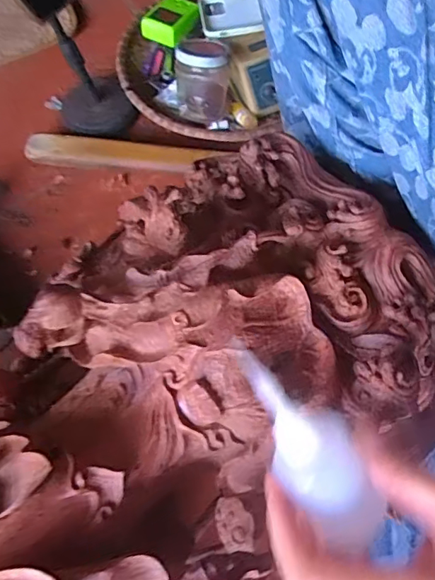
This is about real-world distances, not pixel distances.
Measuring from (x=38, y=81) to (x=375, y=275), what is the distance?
25.22 inches

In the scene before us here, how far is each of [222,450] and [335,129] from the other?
250 millimetres

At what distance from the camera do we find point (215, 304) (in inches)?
12.75

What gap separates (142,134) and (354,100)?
41.2 cm

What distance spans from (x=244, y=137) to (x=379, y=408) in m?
0.450

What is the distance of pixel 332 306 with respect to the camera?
38.3cm

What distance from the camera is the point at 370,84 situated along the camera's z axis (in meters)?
0.317

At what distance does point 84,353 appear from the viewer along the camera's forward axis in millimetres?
373

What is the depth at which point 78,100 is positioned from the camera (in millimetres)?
728

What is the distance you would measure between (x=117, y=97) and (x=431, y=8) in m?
0.531

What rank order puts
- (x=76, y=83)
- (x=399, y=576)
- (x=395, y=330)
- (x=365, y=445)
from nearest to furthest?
(x=399, y=576)
(x=365, y=445)
(x=395, y=330)
(x=76, y=83)

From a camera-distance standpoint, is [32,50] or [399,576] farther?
[32,50]

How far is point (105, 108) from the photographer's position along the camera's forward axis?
2.350 ft

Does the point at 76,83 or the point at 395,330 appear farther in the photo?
the point at 76,83

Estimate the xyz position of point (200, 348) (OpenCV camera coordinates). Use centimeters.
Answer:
(-0.9, 3.8, 33.5)

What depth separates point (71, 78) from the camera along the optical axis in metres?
0.769

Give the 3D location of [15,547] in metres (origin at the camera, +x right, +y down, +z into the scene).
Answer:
(-0.108, 0.141, 0.303)

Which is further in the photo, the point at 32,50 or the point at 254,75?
the point at 32,50

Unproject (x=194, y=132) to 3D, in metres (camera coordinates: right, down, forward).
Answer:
(-0.027, -0.214, 0.674)

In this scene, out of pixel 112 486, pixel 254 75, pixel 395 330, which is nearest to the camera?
pixel 112 486

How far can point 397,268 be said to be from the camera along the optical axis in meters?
0.378

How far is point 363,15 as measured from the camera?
0.288 metres

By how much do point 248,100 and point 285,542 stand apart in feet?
1.945
